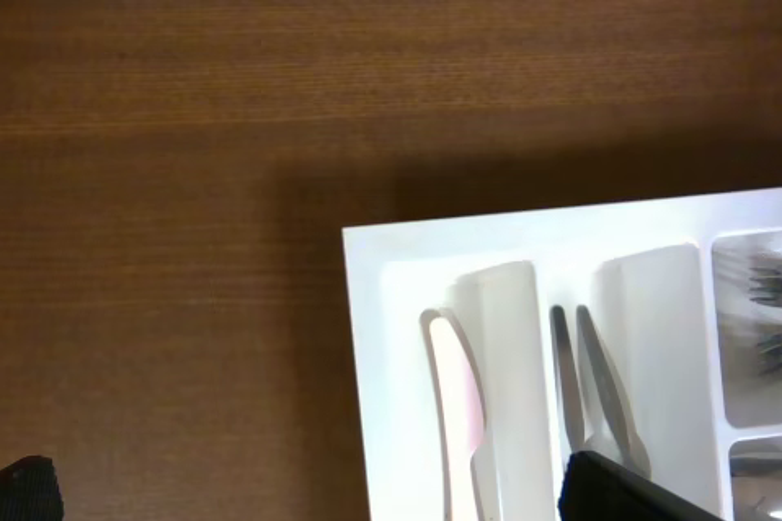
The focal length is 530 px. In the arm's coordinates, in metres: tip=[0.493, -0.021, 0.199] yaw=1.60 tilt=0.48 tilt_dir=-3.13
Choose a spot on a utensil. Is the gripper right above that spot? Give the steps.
Utensil: at (779, 482)
Going straight down, the gripper lands at: (308, 362)
Offset right in the picture: about 0.264 m
Offset up in the picture: about -0.064 m
Picture right, in the arm's axes = (cos(yaw), sin(yaw)) = (cos(1.60), sin(1.60)) = (-0.029, 1.000)
Picture up, in the arm's axes = (-sin(yaw), cos(yaw)) = (-1.000, -0.029)
Move = offset right * picture right + offset up * picture up = 0.264 * (-0.029, 1.000) + (-0.064) * (-1.000, -0.029) = (0.056, 0.266) m
Target = tip + move = (0.493, -0.021) + (0.056, 0.266) = (0.549, 0.245) m
Length of the move = sqrt(0.056^2 + 0.266^2) = 0.272 m
Lined up (within 0.02 m)? 0.272 >= 0.02, so no
